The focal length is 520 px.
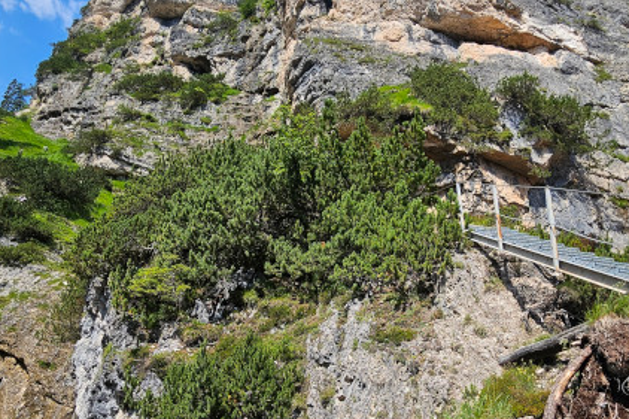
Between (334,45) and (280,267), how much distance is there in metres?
11.6

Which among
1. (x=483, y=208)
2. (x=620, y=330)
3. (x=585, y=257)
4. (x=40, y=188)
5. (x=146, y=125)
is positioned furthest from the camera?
(x=146, y=125)

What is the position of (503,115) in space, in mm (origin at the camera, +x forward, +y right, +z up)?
(15564, 5753, 2834)

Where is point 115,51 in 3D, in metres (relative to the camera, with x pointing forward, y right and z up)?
(40.77, -14.73, 11.73)

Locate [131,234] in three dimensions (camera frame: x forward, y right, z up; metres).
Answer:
(13.12, -4.42, -0.65)

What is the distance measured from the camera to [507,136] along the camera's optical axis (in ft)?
48.1

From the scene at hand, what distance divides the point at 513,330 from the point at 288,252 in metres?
4.57

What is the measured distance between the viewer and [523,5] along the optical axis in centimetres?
2072

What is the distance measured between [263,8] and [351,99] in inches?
942

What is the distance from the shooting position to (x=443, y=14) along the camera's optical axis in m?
20.5

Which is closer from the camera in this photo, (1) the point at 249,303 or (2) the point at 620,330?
(2) the point at 620,330

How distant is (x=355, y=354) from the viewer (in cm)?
831

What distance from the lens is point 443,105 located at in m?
14.8

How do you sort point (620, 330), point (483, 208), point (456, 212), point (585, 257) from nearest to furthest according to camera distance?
1. point (620, 330)
2. point (585, 257)
3. point (456, 212)
4. point (483, 208)

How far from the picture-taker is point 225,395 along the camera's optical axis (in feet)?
26.7

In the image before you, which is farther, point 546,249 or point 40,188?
point 40,188

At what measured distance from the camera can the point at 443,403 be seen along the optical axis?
22.8ft

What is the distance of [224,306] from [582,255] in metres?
6.99

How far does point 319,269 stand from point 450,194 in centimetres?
510

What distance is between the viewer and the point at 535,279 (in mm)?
9044

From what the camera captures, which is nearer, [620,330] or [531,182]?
[620,330]

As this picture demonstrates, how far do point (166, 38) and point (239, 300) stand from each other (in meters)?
33.3

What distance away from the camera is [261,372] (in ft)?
27.4
